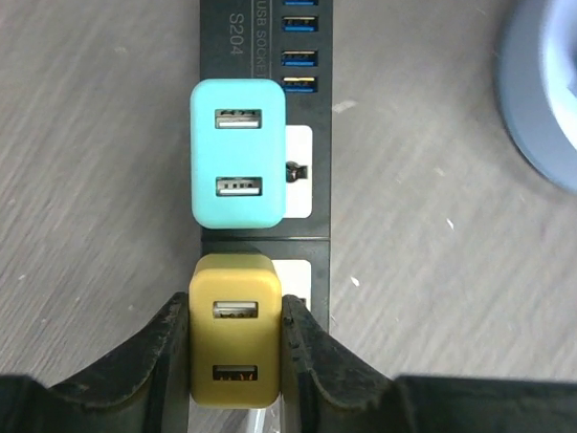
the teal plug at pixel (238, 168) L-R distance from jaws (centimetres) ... right: 0.2
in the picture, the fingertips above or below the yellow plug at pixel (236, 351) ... above
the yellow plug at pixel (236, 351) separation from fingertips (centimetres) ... 2.7
